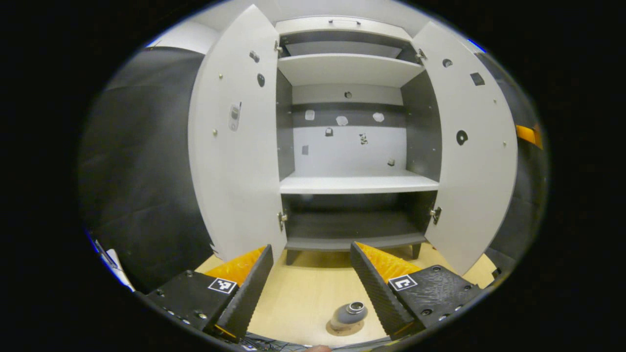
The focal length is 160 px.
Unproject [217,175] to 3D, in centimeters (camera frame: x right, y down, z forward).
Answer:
(-12.0, -0.5, 17.1)

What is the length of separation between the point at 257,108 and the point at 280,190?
0.737ft

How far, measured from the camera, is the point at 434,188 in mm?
337

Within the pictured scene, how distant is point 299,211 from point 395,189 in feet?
1.300

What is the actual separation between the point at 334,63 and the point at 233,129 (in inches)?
16.87

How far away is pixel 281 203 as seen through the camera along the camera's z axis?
1.320 ft

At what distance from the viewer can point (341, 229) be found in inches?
18.99

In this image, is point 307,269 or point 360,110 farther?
point 360,110

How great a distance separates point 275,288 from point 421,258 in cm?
50.4

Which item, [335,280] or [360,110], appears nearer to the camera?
[335,280]

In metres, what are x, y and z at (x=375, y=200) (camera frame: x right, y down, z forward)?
(0.264, 0.103, 0.611)

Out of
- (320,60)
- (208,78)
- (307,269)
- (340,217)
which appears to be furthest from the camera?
(340,217)

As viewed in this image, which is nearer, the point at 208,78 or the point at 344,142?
the point at 208,78

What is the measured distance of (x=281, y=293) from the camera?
1.079 feet

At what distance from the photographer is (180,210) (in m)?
0.603

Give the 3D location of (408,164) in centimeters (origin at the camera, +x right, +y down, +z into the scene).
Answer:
(40.8, -7.2, 57.4)

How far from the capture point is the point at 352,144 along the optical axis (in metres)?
0.611

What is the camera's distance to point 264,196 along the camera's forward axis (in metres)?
0.306

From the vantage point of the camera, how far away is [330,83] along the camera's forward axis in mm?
540

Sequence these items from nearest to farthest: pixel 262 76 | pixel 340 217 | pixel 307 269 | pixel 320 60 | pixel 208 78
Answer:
pixel 208 78 → pixel 262 76 → pixel 320 60 → pixel 307 269 → pixel 340 217

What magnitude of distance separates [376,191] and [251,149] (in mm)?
299

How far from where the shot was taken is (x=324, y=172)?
2.059ft

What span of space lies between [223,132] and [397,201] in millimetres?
670
